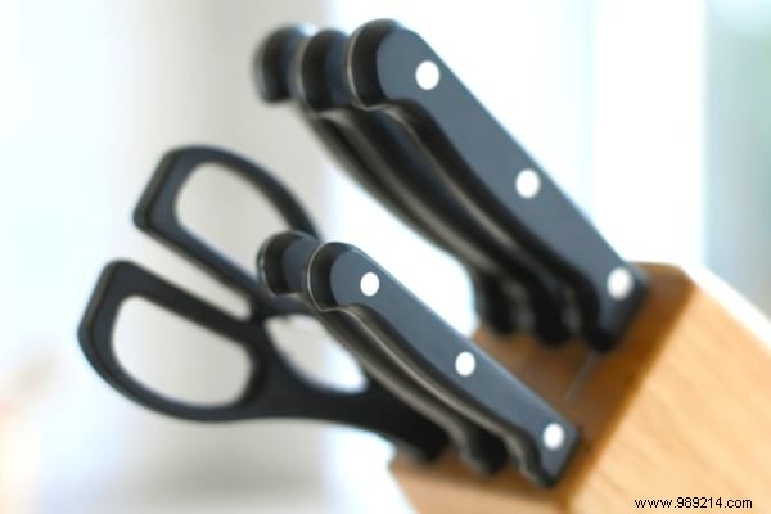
How far are the black knife handle seen at (x=495, y=172) and the scissors seen at (x=248, y=332) from each other? (Unit: meters) Digits only.
0.102
Tell me how far it is between the spot at pixel (x=550, y=231) and the spot at pixel (x=492, y=171). (Unit: meters) Digits only.
0.028
Tell me the distance from the viewpoint to the scissors seen at (x=248, y=332). (Unit: meters) Digits only.
0.503
Distance, the spot at pixel (x=591, y=258) to the spot at pixel (x=264, y=378)? (Unit: meters) Digits only.
0.107
What's the depth to the black knife handle seen at (x=495, y=172)? (Unit: meters) Digits only.
0.450
